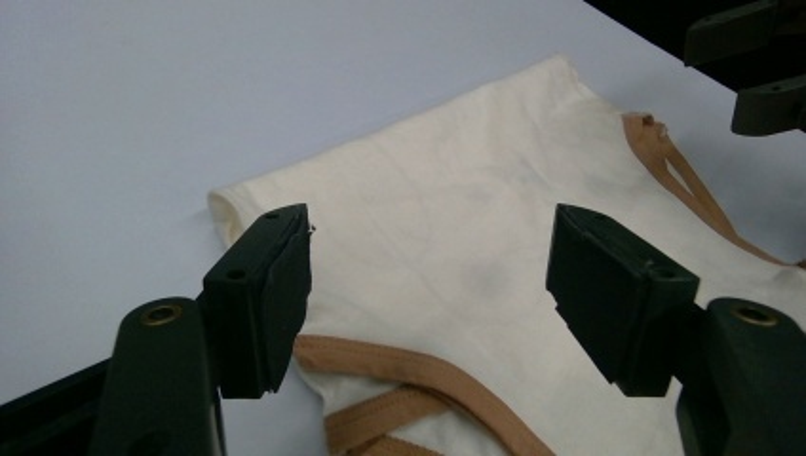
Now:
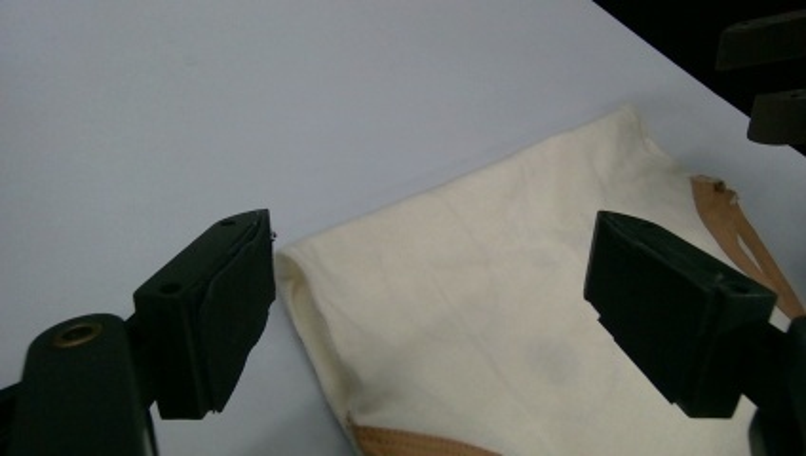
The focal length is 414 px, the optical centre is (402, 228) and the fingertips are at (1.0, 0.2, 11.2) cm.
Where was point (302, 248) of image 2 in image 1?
[235, 190]
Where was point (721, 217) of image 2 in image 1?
[650, 147]
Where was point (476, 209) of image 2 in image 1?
[408, 151]
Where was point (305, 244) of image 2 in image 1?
[238, 186]
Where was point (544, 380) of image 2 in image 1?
[476, 294]
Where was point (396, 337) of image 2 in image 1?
[331, 264]
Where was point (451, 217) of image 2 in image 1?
[383, 159]
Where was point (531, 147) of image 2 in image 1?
[463, 94]
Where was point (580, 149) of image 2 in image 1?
[512, 94]
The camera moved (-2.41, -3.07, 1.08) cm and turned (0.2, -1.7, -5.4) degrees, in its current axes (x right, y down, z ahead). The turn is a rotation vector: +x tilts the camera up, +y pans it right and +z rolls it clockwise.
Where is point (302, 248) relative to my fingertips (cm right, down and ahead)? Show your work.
In image 1: (235, 190)
Lens distortion: small
Without the rotation = (235, 190) rotated by (-0.2, 1.7, 5.4) degrees = (253, 177)
Parallax in y = 177 - 248 = -71 px
Pixels from centre = 177 - 228 = -51 px
Depth = (focal length · move down - pixels from centre · move ahead) / parallax = (414 · (-3.07) - (-51) · 1.08) / (-71) = (-1270.98 - (-55.08)) / (-71) = -1215.9 / (-71) = 17.1 cm
Right of the camera = (x - centre x) · depth / focal length = (302 - 402) · 17.1 / 414 = -4.1 cm
Down from the camera = (y - centre y) · depth / focal length = (248 - 228) · 17.1 / 414 = 0.8 cm
From the fingertips = (right, down, depth) - fingertips = (-4.1, 0.8, 17.1) - (1.0, 0.2, 11.2) = (-5.1, 0.6, 5.9) cm
Would the fingertips close on that exact spot? no
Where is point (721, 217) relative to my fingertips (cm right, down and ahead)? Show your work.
In image 1: (650, 147)
Lens distortion: small
Without the rotation = (650, 147) rotated by (-0.2, 1.7, 5.4) degrees = (673, 172)
Parallax in x = 673 - 721 = -48 px
Pixels from centre = 673 - 402 = 271 px
Depth = (focal length · move right - pixels from centre · move ahead) / parallax = (414 · (-2.41) - 271 · 1.08) / (-48) = (-997.74 - 292.68) / (-48) = -1290.42 / (-48) = 26.9 cm
Right of the camera ≈ 21.0 cm
Down from the camera ≈ -0.7 cm
From the fingertips = (right, down, depth) - fingertips = (21.0, -0.7, 26.9) - (1.0, 0.2, 11.2) = (20.0, -0.9, 15.7) cm
Would the fingertips close on that exact spot? no
